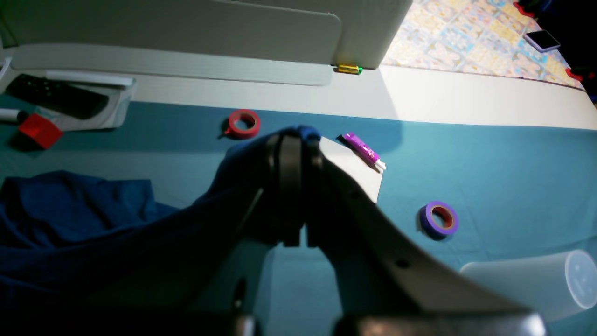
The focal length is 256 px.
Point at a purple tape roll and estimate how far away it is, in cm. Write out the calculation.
Pixel: (438, 220)
Endpoints: (427, 204), (448, 235)
Size in the image = sqrt((448 - 427)**2 + (235 - 204)**2) = 37 px
Real size ~ 5.2 cm
Distance = focal length * real size / size in the image = 256 * 5.2 / 37 = 36.0 cm
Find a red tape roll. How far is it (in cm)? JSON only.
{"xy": [243, 121], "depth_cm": 41.2}
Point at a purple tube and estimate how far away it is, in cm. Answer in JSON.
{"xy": [364, 151], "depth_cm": 41.9}
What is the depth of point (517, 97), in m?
0.589
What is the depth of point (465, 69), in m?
0.616
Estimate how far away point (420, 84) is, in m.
0.554
